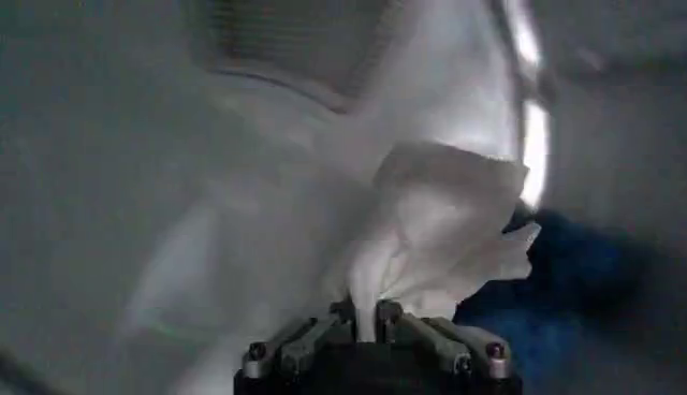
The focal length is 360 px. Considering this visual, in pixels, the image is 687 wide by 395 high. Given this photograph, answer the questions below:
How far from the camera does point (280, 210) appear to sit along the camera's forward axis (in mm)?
290

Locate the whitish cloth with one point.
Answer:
(440, 236)

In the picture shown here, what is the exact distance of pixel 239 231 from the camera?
0.291 meters

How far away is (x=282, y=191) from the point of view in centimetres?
29.0

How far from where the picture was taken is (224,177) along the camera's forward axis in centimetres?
28.8

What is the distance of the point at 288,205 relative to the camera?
290mm

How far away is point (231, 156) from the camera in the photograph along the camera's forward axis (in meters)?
0.286

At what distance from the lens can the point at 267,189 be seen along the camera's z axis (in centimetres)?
29.0

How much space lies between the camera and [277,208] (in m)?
0.290
